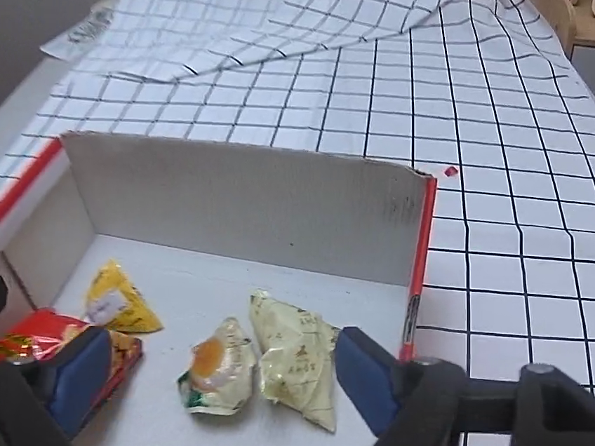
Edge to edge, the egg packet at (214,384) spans 5.6 cm.
